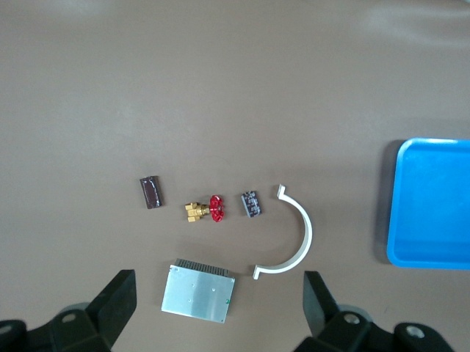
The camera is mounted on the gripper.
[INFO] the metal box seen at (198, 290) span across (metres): 0.129
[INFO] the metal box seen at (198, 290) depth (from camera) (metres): 0.560
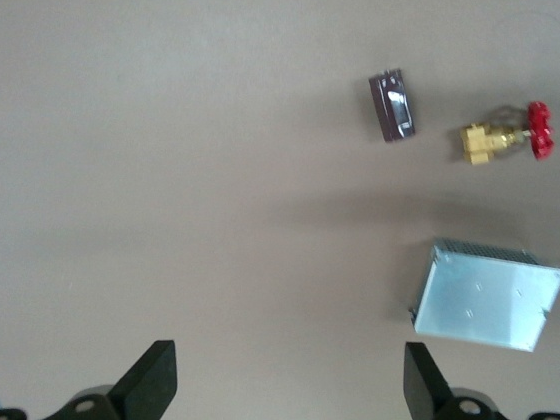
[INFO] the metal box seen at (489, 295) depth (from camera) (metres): 0.396
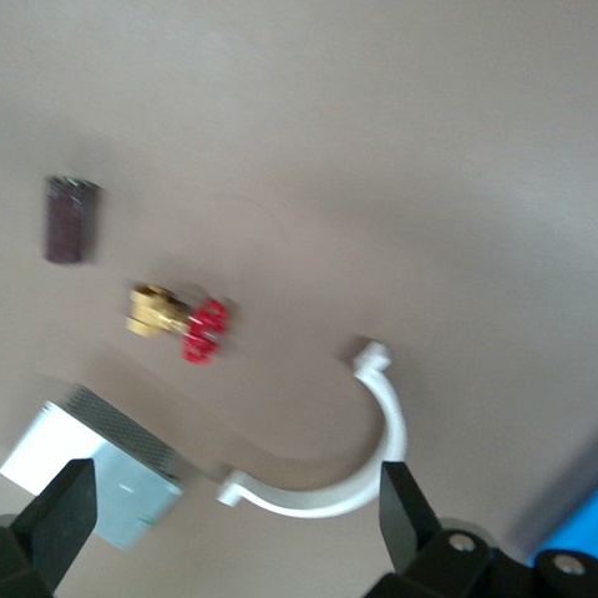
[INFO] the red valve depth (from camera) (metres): 0.353
